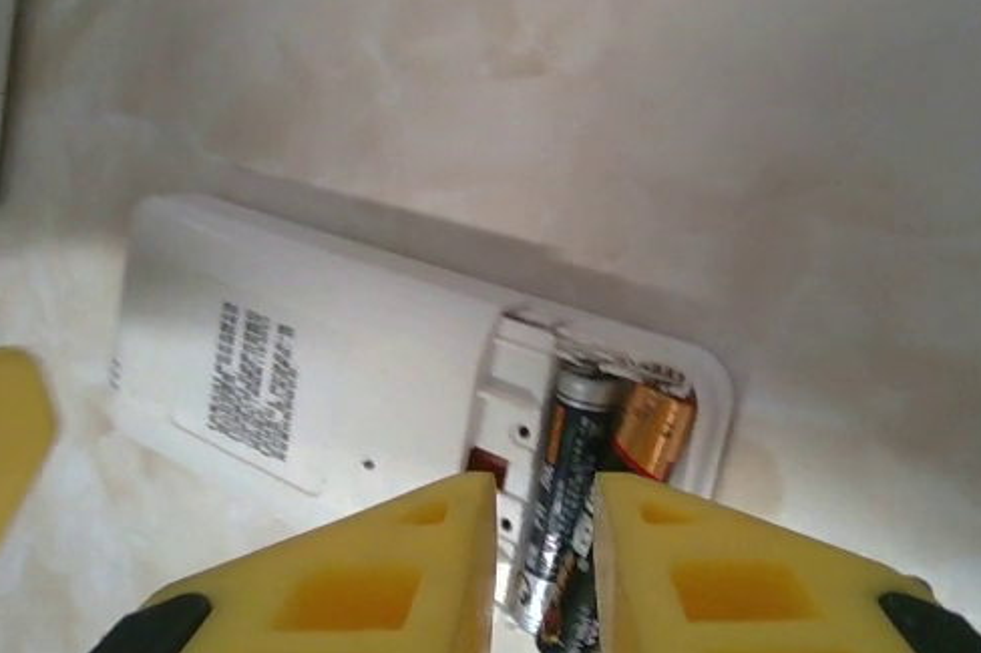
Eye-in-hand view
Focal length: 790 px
Prompt: How far does the TCP still need to travel forward to reach the level of the batteries at column 577, row 507? Answer in centimeters.
Response: 2.1 cm

Prompt: How far does the TCP still need to travel forward to reach the level of the white remote control at column 300, row 346? Answer in centimeters.
Response: 4.9 cm

Prompt: aim check on the white remote control at column 300, row 346, tolerance 2 cm
Response: No

Prompt: Please report the left/right offset of the batteries at column 577, row 507 from the gripper. Answer in centimeters.
Response: Right 0.5 cm

